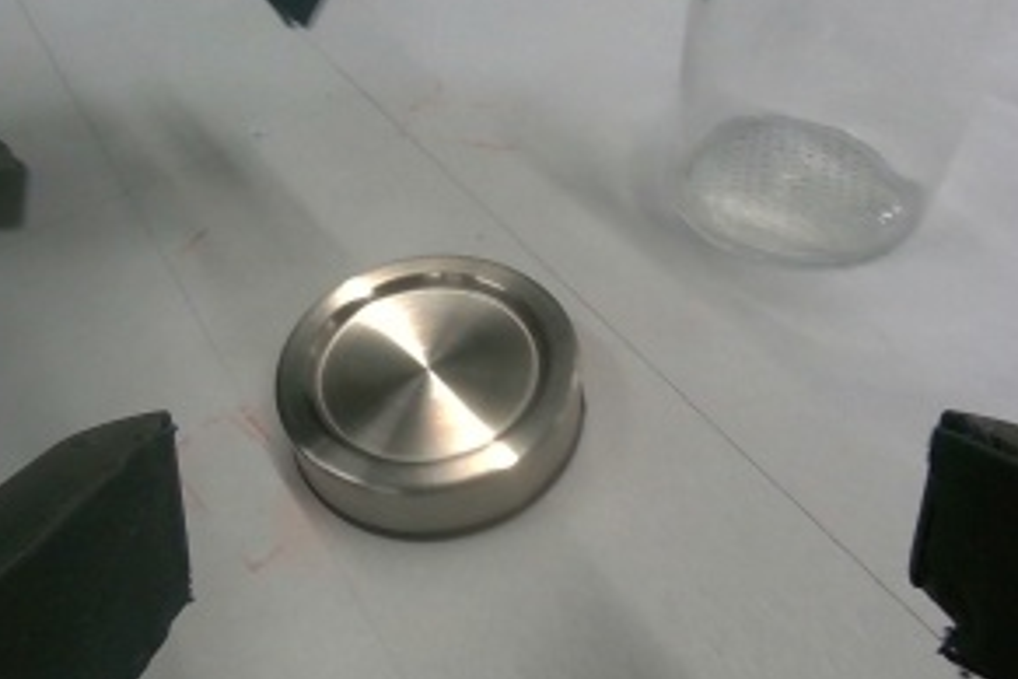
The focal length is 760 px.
### i wonder if the round brushed-metal lid is wider than 1 inch
Return JSON.
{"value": true}

